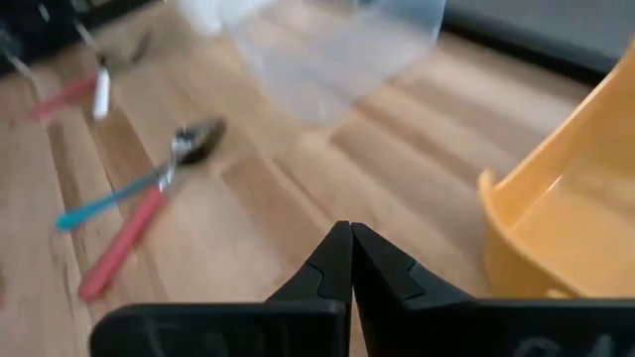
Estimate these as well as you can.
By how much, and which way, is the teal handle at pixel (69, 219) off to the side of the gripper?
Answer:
left: 9.5 in
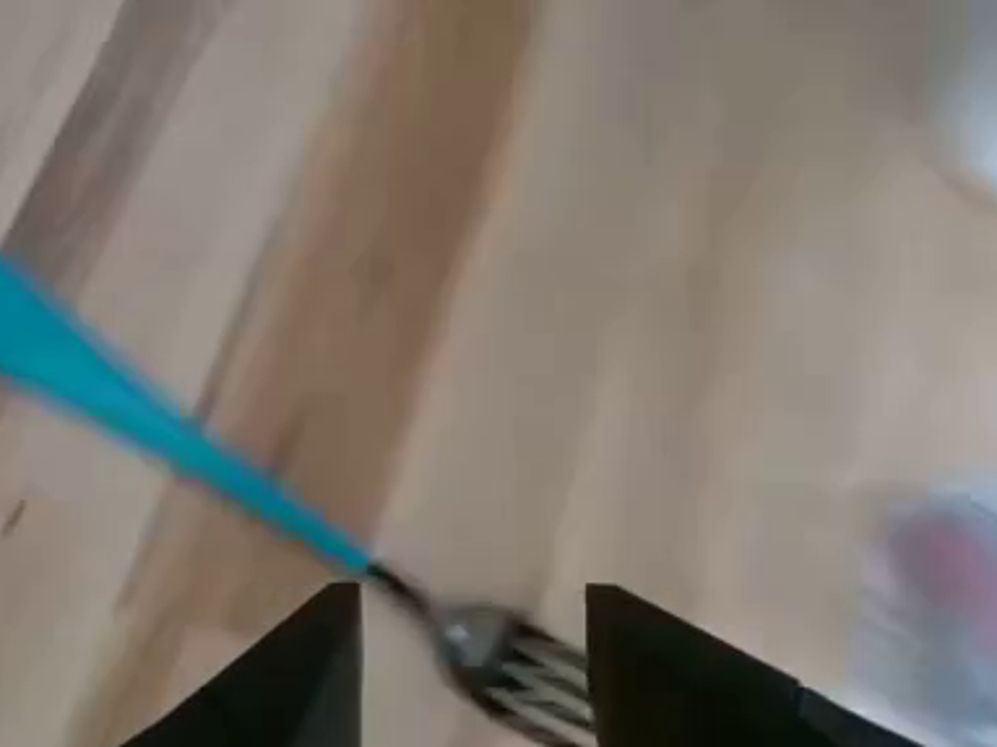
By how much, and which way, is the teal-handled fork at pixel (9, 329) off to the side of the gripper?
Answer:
left: 3.2 in
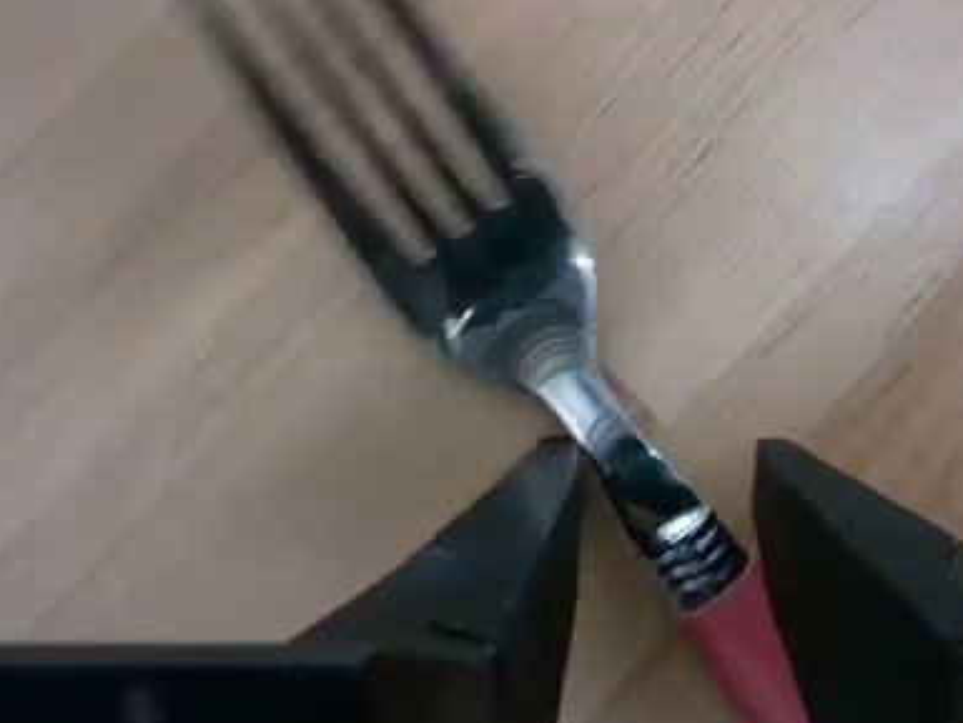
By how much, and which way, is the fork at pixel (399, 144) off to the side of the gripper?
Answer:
left: 1.4 in
